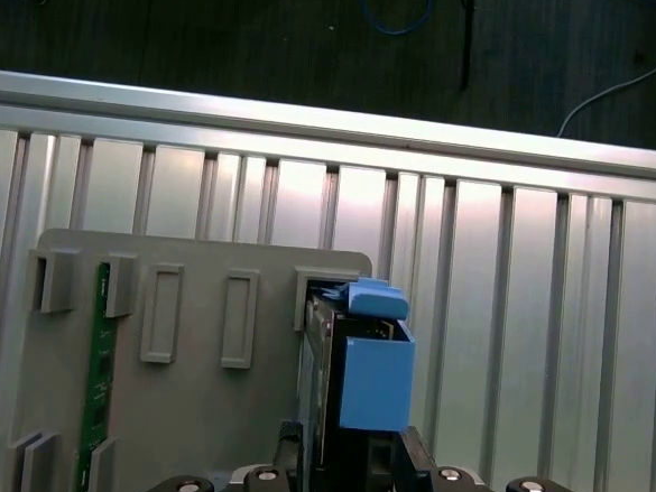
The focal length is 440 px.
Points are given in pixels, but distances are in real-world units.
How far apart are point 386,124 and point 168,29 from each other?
1021 millimetres

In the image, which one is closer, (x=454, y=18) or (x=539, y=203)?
(x=539, y=203)

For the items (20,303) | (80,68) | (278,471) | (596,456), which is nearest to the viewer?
(278,471)

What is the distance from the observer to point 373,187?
293mm

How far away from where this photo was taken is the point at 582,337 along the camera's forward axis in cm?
29.8

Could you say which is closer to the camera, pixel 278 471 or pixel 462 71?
pixel 278 471

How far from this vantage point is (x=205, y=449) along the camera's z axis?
268 millimetres

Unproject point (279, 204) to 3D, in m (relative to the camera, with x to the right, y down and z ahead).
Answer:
(-0.031, -0.027, 0.287)

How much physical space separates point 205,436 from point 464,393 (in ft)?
0.549

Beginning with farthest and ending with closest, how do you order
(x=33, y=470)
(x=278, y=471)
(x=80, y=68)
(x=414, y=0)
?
1. (x=414, y=0)
2. (x=80, y=68)
3. (x=33, y=470)
4. (x=278, y=471)

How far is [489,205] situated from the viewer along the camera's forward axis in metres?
0.299

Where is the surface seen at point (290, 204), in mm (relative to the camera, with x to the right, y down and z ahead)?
(-24, -27, 288)

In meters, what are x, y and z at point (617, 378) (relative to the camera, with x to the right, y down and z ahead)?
(0.196, 0.090, 0.298)

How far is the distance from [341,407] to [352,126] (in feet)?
0.683

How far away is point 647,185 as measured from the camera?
1.011 feet

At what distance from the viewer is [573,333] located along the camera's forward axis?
29.8cm

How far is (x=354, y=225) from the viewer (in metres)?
0.291

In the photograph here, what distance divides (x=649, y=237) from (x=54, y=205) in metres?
0.397

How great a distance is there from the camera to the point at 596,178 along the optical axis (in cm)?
30.5

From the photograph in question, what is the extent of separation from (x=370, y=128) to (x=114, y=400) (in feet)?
0.769

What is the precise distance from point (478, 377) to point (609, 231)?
136 mm

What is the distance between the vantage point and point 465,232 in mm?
297
